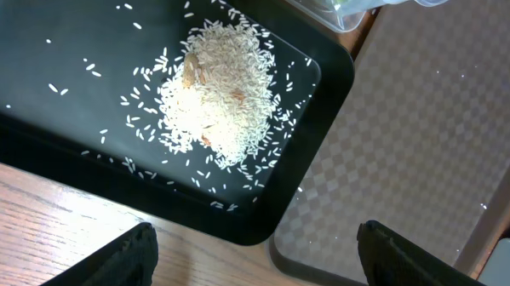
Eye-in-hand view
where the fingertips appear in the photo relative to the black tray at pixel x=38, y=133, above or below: below
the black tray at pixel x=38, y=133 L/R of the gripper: left
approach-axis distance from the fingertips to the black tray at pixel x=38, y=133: 12.2 centimetres
